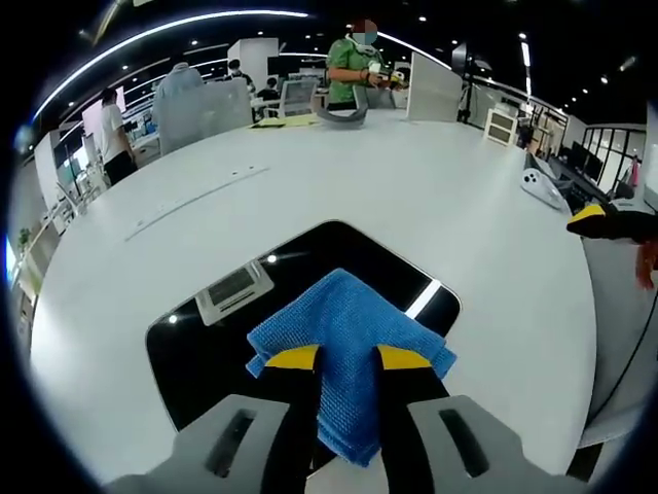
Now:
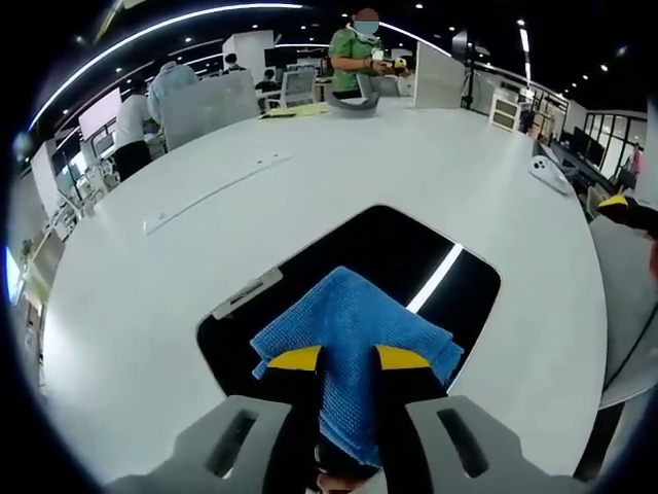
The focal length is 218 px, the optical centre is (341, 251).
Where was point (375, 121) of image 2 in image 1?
[365, 134]
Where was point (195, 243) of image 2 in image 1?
[167, 250]
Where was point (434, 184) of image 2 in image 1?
[411, 198]
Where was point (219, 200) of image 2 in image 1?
[196, 208]
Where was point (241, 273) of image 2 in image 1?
[200, 282]
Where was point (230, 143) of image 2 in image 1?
[219, 151]
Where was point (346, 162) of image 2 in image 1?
[323, 174]
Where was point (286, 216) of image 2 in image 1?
[251, 228]
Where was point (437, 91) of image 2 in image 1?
[433, 104]
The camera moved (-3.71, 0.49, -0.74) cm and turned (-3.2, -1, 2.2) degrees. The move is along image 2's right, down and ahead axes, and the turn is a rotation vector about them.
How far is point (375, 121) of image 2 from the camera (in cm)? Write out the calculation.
Match in image 1: (365, 134)
Lens distortion: too large to triangulate
Estimated depth ≈ 56.2 cm
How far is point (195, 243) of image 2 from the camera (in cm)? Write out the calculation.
Match in image 1: (167, 250)
Lens distortion: too large to triangulate
Estimated depth ≈ 21.3 cm
